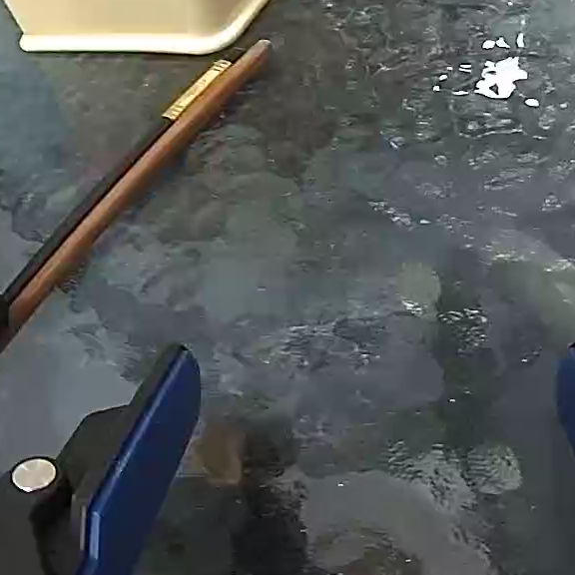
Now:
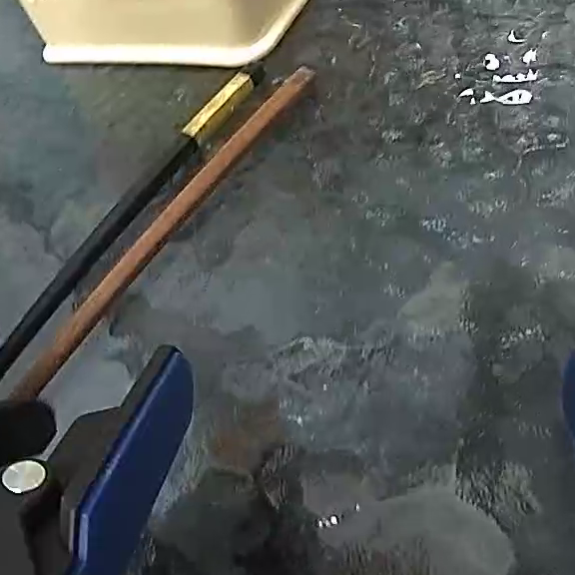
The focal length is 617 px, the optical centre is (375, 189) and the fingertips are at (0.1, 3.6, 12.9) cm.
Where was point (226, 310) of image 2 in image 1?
[179, 289]
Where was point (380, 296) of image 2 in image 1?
[326, 276]
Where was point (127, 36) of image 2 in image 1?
[98, 25]
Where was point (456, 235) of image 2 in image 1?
[403, 216]
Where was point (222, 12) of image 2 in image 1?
[188, 1]
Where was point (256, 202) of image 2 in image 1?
[210, 183]
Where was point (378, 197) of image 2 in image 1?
[328, 179]
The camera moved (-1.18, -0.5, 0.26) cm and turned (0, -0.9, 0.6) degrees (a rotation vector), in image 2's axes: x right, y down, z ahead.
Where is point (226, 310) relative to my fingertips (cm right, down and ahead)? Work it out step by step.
In image 1: (179, 289)
Lens distortion: too large to triangulate
Depth: about 16.7 cm
Right of the camera: about -4.2 cm
Down from the camera: about 3.4 cm
From the fingertips = (right, down, depth) - fingertips = (-4.2, 3.4, 16.7) - (0.1, 3.6, 12.9) = (-4.3, -0.2, 3.8) cm
Between the fingers? no
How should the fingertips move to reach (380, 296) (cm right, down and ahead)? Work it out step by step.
In image 1: (326, 276)
Lens distortion: small
Corrected for the turn = (326, 276) rotated by (0, 0.9, -0.6) degrees = (337, 276)
Shift in x = 337 - 380 = -43 px
Pixels from centre = 337 - 375 = -38 px
Depth = (focal length * move right - pixels from centre * move ahead) / shift = (617 * (-1.18) - (-38) * 0.26) / (-43) = (-728.06 - (-9.88)) / (-43) = -718.18 / (-43) = 16.7 cm
Right of the camera = (x - centre x) * depth / focal length = (380 - 375) * 16.7 / 617 = 0.1 cm
Down from the camera = (y - centre y) * depth / focal length = (296 - 189) * 16.7 / 617 = 2.9 cm
From the fingertips = (right, down, depth) - fingertips = (0.1, 2.9, 16.7) - (0.1, 3.6, 12.9) = (0.0, -0.7, 3.8) cm
Between the fingers? no
